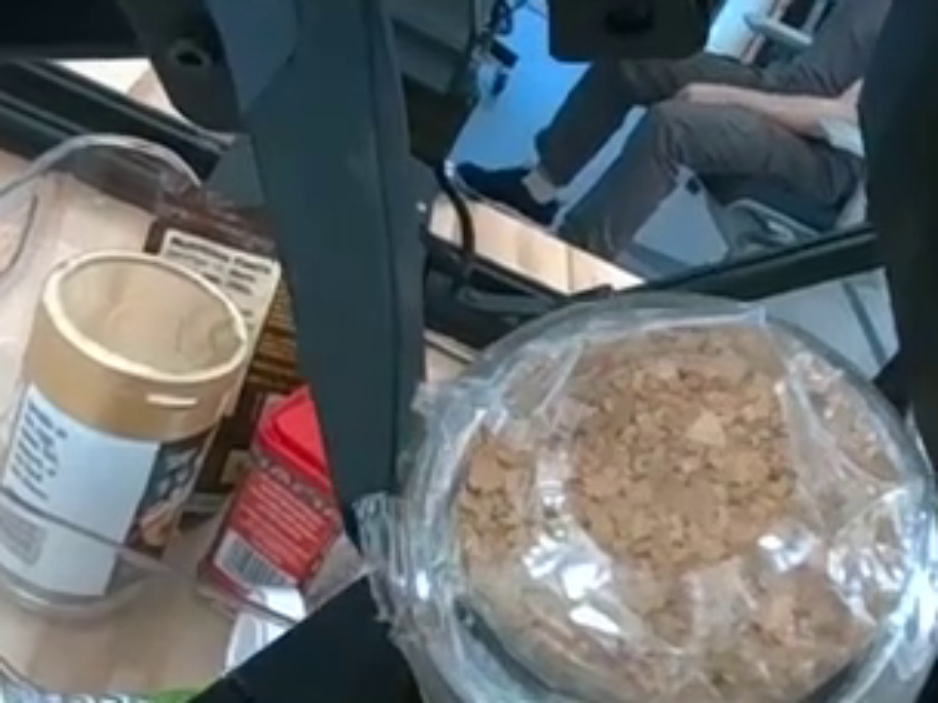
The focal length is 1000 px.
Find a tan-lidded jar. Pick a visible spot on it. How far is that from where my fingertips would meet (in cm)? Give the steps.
Where the fingertips would meet: at (642, 598), depth ≈ 11.0 cm
Tan-lidded jar: at (134, 356), depth ≈ 29.0 cm
Forward = object depth - fingertip depth = 29.0 - 11.0 = 18.0 cm
Right of the fingertips ≈ -13.1 cm
Down from the fingertips ≈ -3.9 cm
Distance = √(forward² + right² + down²) = √(18.0² + (-13.1)² + (-3.9)²) = 22.6 cm
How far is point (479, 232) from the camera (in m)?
0.70
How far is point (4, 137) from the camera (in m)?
0.51
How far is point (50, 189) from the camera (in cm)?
34.6
